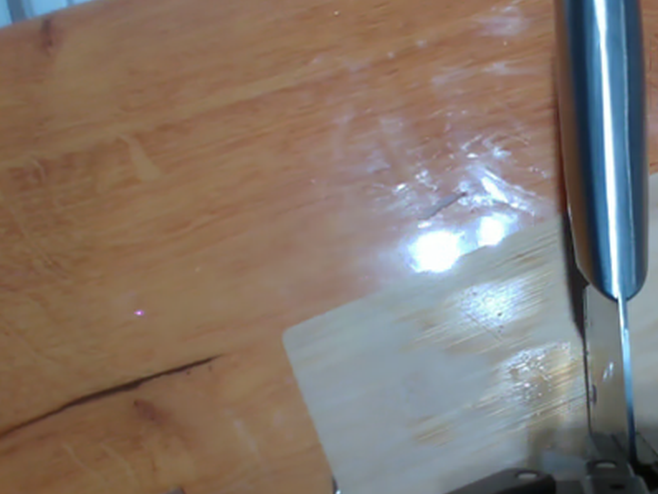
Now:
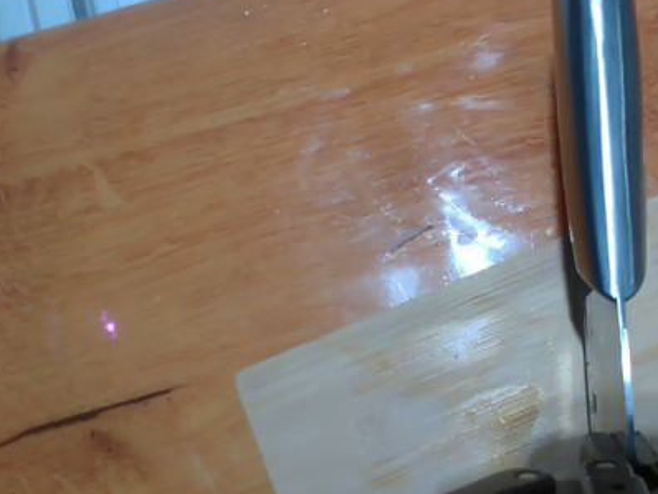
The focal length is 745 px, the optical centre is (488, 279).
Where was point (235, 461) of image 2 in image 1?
[278, 428]
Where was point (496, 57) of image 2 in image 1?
[528, 21]
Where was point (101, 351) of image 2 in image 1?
[143, 321]
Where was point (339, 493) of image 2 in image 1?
[383, 455]
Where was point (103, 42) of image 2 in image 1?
[136, 15]
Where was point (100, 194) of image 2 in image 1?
[137, 166]
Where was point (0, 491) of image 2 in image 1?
[46, 461]
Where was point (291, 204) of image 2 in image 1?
[327, 173]
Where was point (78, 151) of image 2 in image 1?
[115, 124]
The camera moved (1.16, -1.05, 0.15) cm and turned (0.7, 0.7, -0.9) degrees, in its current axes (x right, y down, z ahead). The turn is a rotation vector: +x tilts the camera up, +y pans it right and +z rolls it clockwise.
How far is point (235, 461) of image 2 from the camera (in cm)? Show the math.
Same point in image 1: (278, 428)
Lens distortion: small
Without the rotation = (278, 428) rotated by (-0.7, -0.7, 0.9) degrees = (265, 435)
Shift in x = 265 - 235 = 30 px
Pixels from centre = 265 - 488 = -223 px
Depth = (focal length × move right - pixels from centre × move ahead) / shift = (745 × 1.16 - (-223) × 0.15) / 30 = (864.2 - (-33.45)) / 30 = 897.65 / 30 = 29.9 cm
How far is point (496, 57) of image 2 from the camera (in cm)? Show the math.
Same point in image 1: (528, 21)
Lens distortion: small
Without the rotation = (528, 21) rotated by (-0.7, -0.7, 0.9) degrees = (523, 32)
Shift in x = 523 - 496 = 27 px
Pixels from centre = 523 - 488 = 35 px
Depth = (focal length × move right - pixels from centre × move ahead) / shift = (745 × 1.16 - 35 × 0.15) / 27 = (864.2 - 5.25) / 27 = 858.95 / 27 = 31.8 cm
